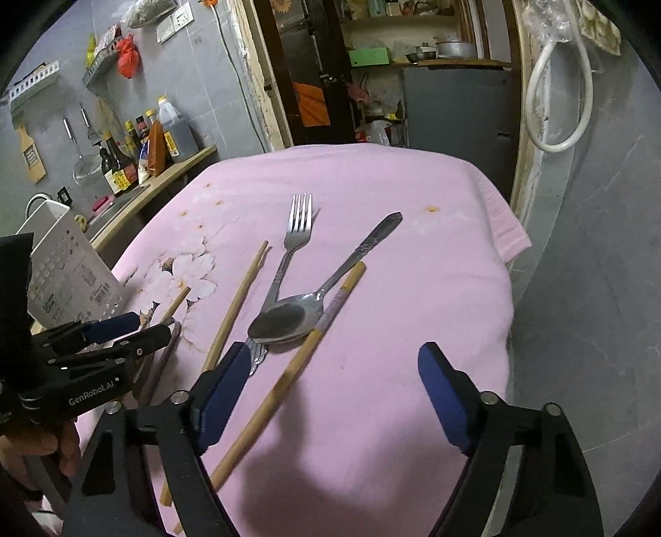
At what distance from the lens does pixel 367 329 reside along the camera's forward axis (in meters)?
0.15

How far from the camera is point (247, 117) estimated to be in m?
0.61

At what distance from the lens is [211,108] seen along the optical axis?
1.940 ft

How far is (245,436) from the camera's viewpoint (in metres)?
0.12

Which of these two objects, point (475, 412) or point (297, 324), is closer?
point (475, 412)

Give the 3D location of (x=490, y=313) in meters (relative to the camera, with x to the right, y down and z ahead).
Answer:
(0.102, 0.022, 0.140)

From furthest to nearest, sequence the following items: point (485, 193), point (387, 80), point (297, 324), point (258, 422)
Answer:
point (387, 80)
point (485, 193)
point (297, 324)
point (258, 422)

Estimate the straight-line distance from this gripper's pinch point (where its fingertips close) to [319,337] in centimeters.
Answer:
2.9

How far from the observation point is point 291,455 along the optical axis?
10.9cm

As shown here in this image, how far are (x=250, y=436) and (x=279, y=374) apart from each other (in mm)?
43

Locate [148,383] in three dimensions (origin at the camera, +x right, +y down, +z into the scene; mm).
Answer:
(-147, 84, 152)

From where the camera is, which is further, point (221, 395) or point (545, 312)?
point (545, 312)

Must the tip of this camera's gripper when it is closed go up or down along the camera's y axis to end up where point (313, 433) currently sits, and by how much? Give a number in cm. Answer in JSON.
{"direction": "down", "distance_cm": 4.5}

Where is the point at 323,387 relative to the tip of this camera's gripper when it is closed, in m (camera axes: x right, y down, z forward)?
(-0.006, 0.025, 0.005)

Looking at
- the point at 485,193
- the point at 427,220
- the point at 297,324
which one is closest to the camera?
the point at 297,324

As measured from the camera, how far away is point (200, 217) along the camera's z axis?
30.3 centimetres

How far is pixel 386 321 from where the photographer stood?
156 mm

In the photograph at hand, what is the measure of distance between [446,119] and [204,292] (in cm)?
94.9

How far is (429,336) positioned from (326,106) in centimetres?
144.8

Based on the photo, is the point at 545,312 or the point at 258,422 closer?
the point at 258,422

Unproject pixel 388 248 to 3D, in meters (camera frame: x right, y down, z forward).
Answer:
(0.045, -0.024, 0.201)

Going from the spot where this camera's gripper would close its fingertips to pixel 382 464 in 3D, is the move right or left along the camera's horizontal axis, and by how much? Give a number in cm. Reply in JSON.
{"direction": "right", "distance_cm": 2.3}

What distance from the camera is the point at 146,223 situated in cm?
64.4

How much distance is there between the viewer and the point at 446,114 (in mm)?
711

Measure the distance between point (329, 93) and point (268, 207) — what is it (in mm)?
1254

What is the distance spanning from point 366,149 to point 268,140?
0.47 meters

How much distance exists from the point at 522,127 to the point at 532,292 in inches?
21.03
